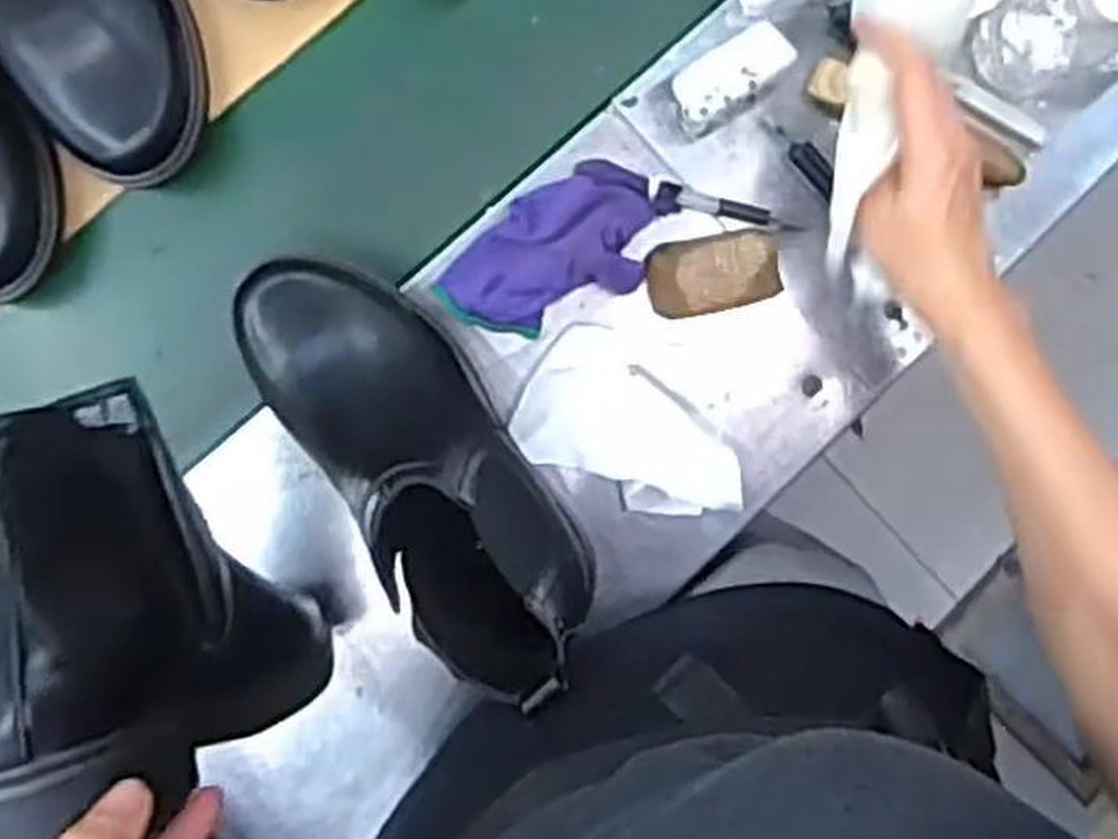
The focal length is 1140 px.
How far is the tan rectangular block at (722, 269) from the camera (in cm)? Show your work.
Edges: (645, 284), (778, 263)
Physical size ≈ 7.6 cm
Size in the image = √((778 - 645)² + (284 - 263)²) = 135 px
Distance = focal length × physical size / size in the image = 1140 × 7.6 / 135 = 64.2 cm
